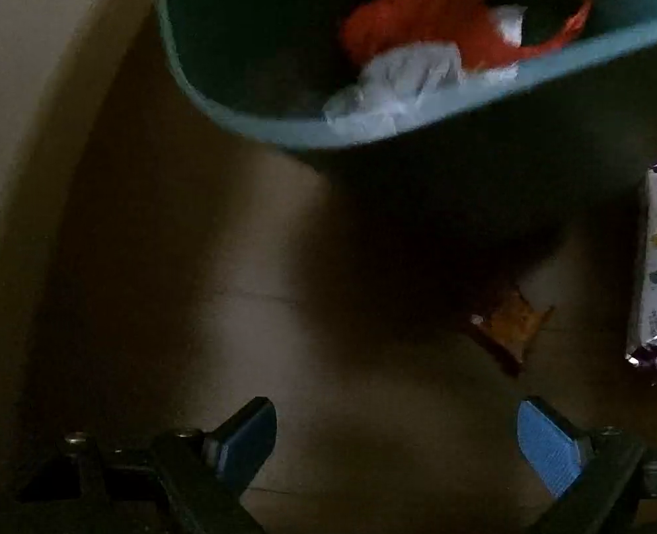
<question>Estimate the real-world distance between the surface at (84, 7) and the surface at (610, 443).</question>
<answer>50.2 centimetres</answer>
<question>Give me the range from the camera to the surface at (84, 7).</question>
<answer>37.6 centimetres</answer>
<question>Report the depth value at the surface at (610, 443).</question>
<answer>8.4 centimetres</answer>
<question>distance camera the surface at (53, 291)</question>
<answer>39.4 centimetres</answer>
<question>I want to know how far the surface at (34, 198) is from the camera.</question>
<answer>36.8 centimetres</answer>
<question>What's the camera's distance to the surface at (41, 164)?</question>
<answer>37.2 centimetres</answer>
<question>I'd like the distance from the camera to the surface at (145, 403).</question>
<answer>36.8 centimetres</answer>
